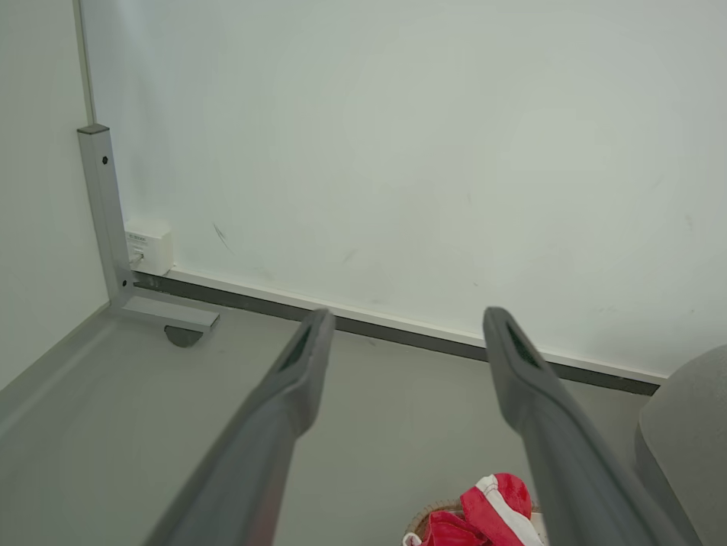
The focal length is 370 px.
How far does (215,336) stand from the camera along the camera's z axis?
0.790 metres

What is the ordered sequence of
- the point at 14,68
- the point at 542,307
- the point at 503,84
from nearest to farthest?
the point at 14,68
the point at 503,84
the point at 542,307

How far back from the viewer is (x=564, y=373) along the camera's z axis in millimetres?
839

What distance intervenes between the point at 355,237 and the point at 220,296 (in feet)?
1.117

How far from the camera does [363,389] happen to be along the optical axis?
0.735m

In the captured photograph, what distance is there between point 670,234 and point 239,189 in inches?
32.98

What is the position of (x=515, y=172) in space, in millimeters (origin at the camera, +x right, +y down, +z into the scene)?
(275, -182, 658)

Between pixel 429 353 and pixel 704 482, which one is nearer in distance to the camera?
pixel 704 482

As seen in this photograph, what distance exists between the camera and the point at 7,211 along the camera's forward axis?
0.479m

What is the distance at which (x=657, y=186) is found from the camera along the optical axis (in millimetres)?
629

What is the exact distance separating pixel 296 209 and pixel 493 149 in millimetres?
386

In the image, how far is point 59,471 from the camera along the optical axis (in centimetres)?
51.9

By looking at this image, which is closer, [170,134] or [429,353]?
[170,134]

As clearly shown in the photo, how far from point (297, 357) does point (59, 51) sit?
62.5 centimetres

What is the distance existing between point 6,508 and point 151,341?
328 mm

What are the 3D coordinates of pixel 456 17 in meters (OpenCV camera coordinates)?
(0.142, -0.390, 0.567)

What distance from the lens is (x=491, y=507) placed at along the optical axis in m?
0.387

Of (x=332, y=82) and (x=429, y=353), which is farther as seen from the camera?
(x=429, y=353)

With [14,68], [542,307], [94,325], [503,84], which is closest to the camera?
[14,68]

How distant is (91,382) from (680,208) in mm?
1098

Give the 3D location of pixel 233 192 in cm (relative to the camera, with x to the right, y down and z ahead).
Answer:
(-24.7, -15.5, 75.1)

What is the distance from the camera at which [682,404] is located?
1.765 ft

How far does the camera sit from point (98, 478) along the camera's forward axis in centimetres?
52.0
